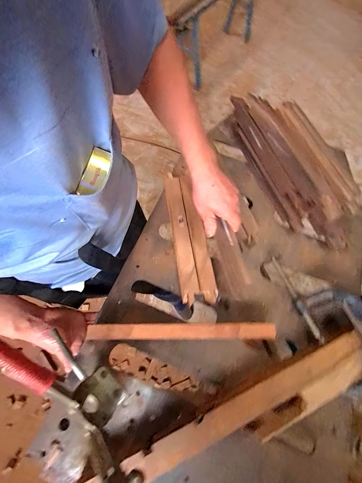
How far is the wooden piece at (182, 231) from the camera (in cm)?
45.2
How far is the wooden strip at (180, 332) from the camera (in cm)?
37.3
